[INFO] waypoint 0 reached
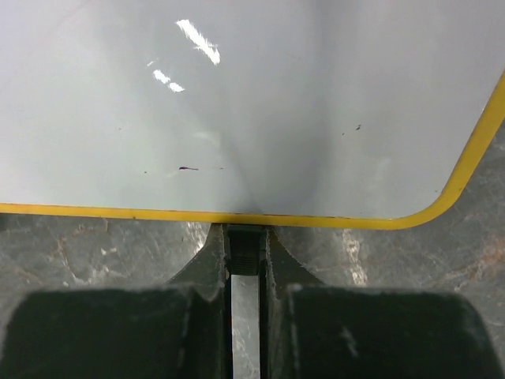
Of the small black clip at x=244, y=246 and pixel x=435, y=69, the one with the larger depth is the small black clip at x=244, y=246.
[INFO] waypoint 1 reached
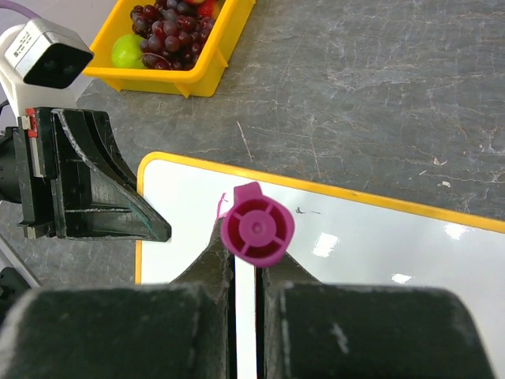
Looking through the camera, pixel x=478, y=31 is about 34.5 centimeters away.
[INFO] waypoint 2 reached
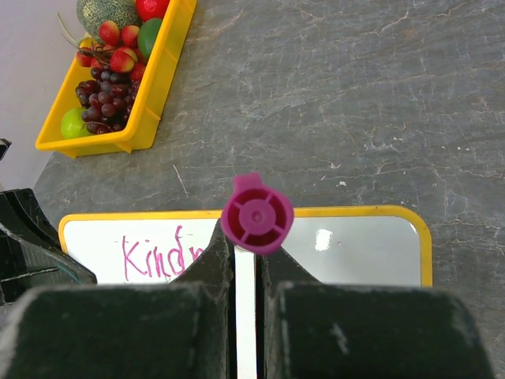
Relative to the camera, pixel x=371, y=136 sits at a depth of 34.8 centimeters.
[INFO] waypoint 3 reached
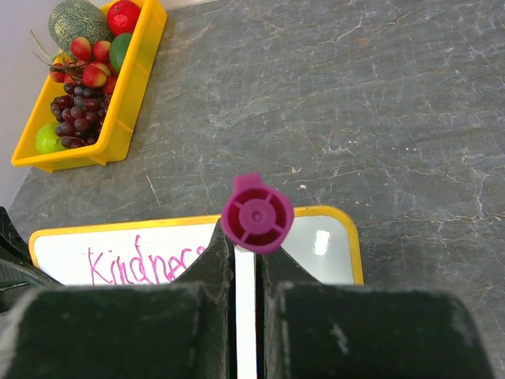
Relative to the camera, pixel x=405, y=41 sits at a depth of 37.3 centimeters.
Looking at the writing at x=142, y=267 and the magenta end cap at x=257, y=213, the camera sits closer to the magenta end cap.
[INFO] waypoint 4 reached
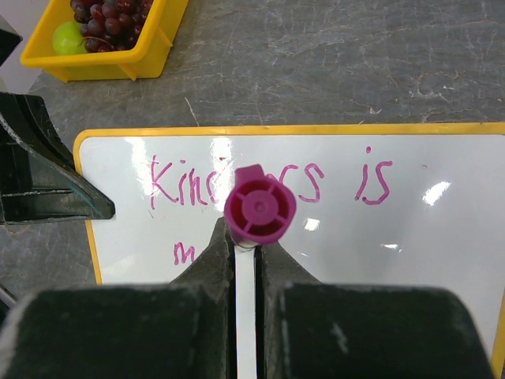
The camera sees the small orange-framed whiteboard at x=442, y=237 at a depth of 16.3 centimeters.
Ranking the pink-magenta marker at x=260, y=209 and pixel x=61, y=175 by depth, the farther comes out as pixel x=61, y=175.
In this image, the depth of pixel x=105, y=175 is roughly 23.9 centimeters.
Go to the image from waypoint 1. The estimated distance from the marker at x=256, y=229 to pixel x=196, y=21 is 47.8 centimeters.
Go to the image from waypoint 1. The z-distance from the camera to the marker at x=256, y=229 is 7.6 centimeters.
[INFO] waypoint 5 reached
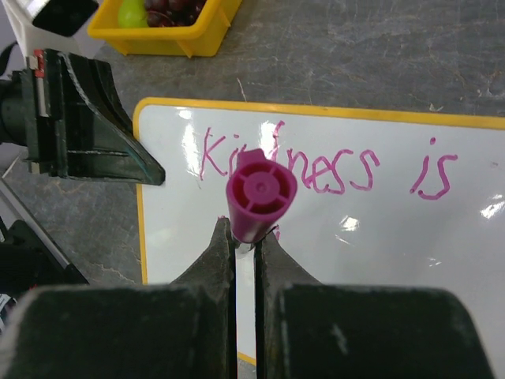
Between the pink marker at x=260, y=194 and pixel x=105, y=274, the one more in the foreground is the pink marker at x=260, y=194.
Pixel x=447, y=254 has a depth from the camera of 16.7 centimeters.
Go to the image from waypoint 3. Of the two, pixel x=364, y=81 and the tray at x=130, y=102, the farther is the tray at x=130, y=102.
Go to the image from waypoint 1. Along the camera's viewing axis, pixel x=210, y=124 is 43.3 centimeters out.
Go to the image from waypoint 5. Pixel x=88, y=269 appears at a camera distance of 39.7 centimeters.
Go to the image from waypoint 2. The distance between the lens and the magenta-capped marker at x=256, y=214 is 8.0 centimeters.
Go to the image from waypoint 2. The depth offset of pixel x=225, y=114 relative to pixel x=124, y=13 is -11.7 centimeters.
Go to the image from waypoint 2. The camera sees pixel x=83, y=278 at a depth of 27.3 centimeters.
